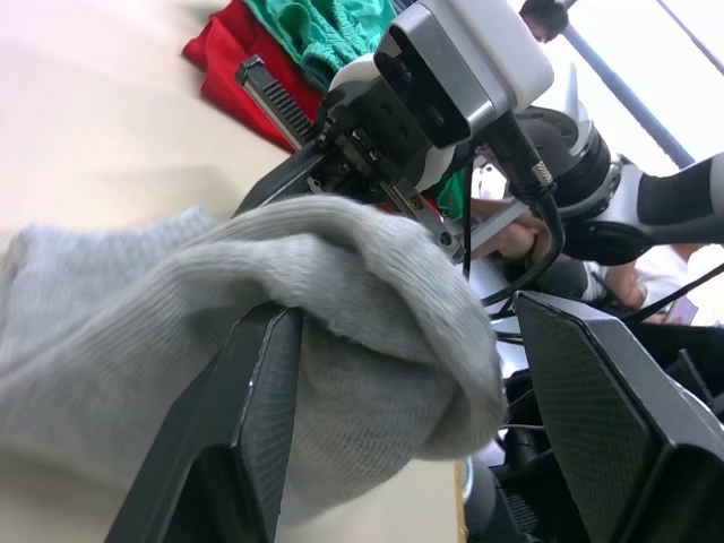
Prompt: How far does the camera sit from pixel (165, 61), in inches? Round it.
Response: 11in

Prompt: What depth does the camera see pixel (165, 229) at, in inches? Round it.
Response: 6in

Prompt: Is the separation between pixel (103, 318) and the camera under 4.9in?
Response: yes

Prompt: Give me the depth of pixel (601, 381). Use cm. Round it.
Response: 7cm

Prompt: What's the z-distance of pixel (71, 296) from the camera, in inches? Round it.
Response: 5in

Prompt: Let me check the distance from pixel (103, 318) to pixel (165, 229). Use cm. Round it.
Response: 6cm

